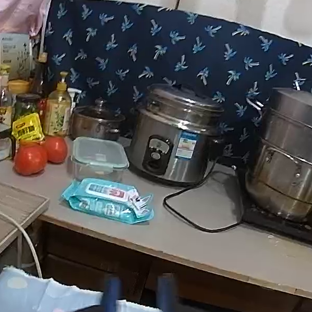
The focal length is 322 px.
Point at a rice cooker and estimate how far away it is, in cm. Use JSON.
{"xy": [174, 137], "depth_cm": 85.2}
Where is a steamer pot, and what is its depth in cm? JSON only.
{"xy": [305, 153], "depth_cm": 72.3}
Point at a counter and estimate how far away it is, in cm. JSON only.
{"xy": [216, 247], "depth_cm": 69.4}
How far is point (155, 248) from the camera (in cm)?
64.8
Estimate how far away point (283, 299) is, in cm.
76.9
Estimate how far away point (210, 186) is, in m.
1.006
